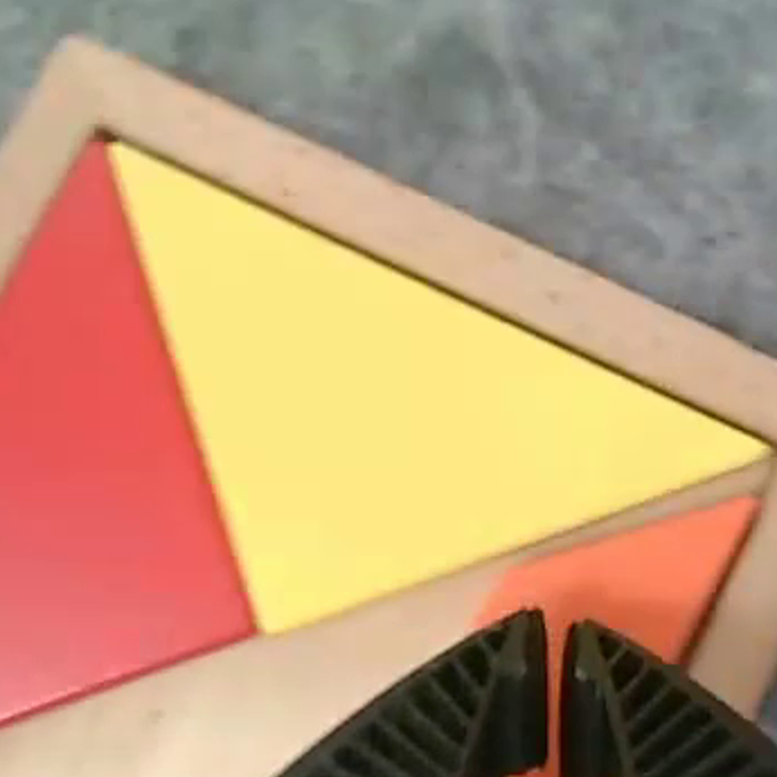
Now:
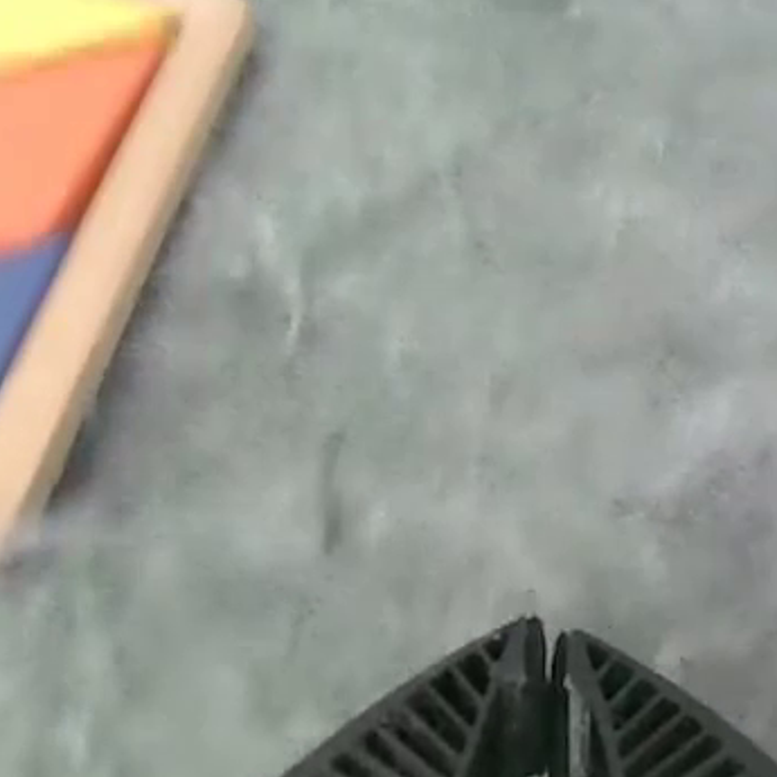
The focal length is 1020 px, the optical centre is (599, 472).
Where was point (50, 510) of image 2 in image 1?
out of view
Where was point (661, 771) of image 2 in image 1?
on the gripper
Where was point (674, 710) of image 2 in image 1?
on the gripper
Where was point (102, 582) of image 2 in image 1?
out of view
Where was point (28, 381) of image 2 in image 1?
out of view
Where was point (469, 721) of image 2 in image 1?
on the gripper
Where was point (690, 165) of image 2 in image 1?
out of view
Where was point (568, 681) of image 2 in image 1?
on the gripper
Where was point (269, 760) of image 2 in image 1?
out of view
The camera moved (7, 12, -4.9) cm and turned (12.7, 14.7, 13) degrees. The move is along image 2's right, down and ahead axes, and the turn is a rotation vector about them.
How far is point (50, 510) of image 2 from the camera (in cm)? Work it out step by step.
Match in image 1: out of view, so can't triangulate
Estimated depth ~ 15.7 cm
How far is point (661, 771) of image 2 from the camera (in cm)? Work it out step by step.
Match in image 1: it moves with the camera, so can't triangulate
Estimated depth ~ 10.2 cm
